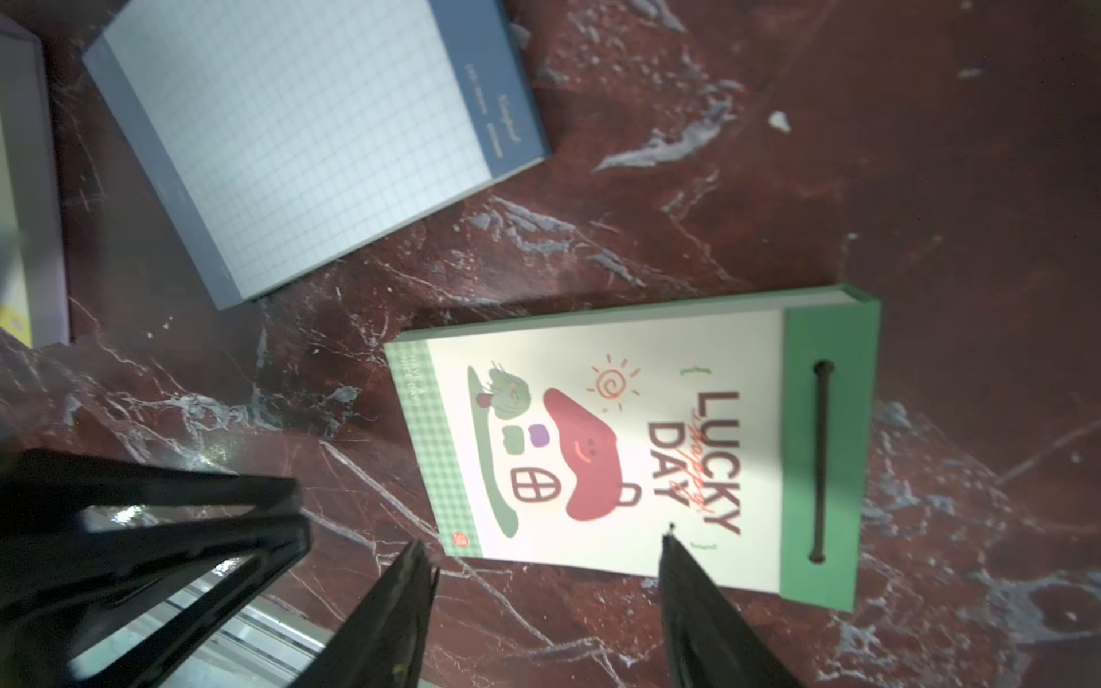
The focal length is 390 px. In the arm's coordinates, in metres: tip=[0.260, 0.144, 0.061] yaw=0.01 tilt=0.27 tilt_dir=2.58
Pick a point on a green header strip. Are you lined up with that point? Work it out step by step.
Green header strip: pixel (410, 359)
Where the gripper would land: (572, 452)
Offset right in the image ≈ -0.059 m
Offset up in the image ≈ 0.028 m
Image right, in the arm's axes = (cos(yaw), sin(yaw)) = (cos(0.01), sin(0.01)) = (1.000, 0.010)
Image up, in the arm's axes = (-sin(yaw), cos(yaw)) = (-0.010, 1.000)
Move = offset right × image right + offset up × image up = -0.059 × (1.000, 0.010) + 0.028 × (-0.010, 1.000) = (-0.059, 0.027) m
Target = tip + move = (0.260, 0.144) + (-0.059, 0.027) = (0.201, 0.171) m
Length of the move = √((-0.059)² + 0.027²) = 0.065 m
Lined up (within 0.02 m)? 0.065 ≥ 0.02, so no
